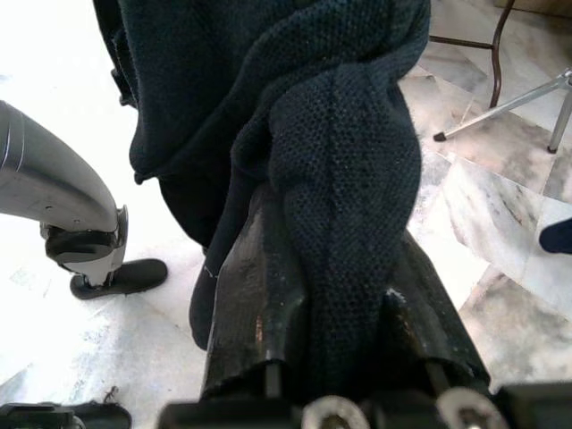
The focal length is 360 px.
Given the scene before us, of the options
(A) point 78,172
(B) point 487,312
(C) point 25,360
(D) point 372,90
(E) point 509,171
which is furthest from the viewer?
(E) point 509,171

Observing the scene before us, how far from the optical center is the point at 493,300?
891 mm

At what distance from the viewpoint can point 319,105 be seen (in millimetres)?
58

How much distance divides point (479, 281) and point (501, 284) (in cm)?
6.3

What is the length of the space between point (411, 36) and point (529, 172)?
125.2 centimetres

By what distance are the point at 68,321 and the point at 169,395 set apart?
0.782 feet

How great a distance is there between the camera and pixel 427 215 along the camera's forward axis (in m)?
0.948

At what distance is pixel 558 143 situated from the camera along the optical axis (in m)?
1.090

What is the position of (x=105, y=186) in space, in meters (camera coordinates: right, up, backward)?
(-0.215, 0.029, -0.425)

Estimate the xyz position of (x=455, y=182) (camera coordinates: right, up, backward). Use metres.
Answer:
(0.476, 0.078, -1.011)

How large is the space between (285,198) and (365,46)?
0.098 feet

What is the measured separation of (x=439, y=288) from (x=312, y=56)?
0.150ft

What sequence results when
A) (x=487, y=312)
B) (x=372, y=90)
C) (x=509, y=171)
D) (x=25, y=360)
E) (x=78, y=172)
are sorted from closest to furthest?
(x=372, y=90), (x=78, y=172), (x=25, y=360), (x=487, y=312), (x=509, y=171)

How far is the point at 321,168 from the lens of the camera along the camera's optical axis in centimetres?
5.7

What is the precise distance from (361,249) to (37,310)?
810 mm

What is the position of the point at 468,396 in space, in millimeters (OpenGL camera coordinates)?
(31, -32, -61)

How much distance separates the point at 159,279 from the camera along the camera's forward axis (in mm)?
733

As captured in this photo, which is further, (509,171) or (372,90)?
(509,171)

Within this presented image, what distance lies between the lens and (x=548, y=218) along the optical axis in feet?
3.374

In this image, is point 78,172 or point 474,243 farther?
point 474,243

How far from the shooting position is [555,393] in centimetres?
6.0

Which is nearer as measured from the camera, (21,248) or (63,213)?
(63,213)

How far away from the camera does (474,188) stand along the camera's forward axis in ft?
3.339
